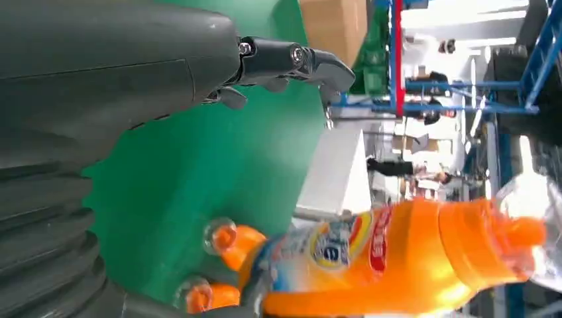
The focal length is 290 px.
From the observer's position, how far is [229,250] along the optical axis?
0.46m

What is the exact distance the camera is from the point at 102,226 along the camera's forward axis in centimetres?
32.4

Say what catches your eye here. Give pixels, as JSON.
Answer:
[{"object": "bottle", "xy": [411, 259]}]

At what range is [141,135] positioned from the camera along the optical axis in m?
0.36
